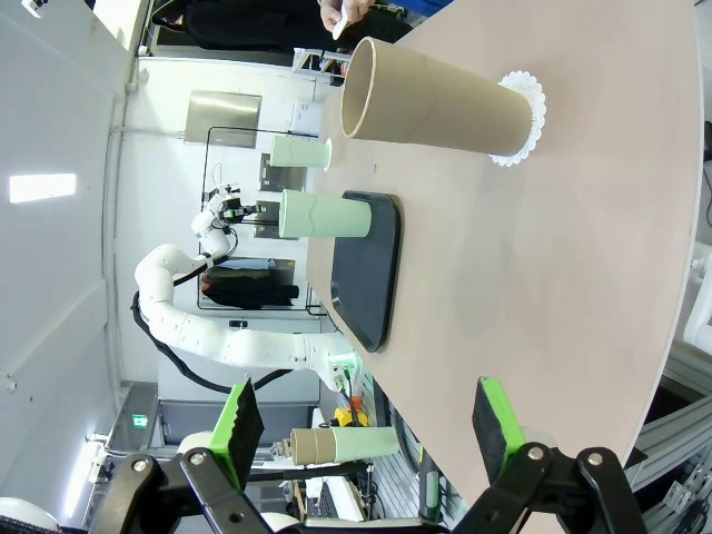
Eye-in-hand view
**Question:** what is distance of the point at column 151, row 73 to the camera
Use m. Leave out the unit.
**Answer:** 3.648

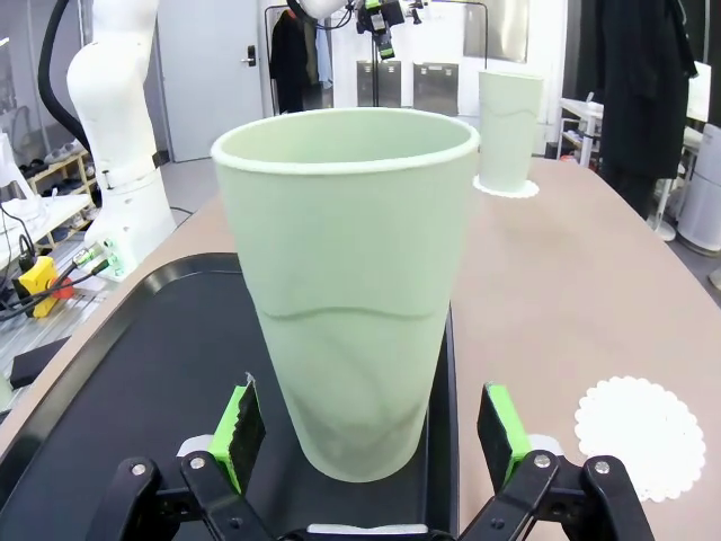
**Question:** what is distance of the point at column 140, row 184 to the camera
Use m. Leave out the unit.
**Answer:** 0.558

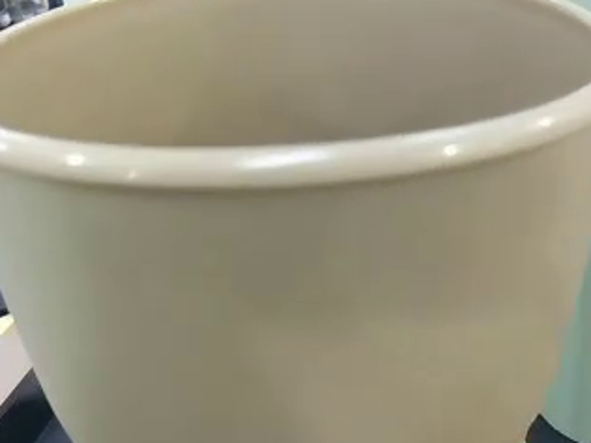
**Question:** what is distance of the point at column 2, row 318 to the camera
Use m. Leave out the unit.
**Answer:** 0.504

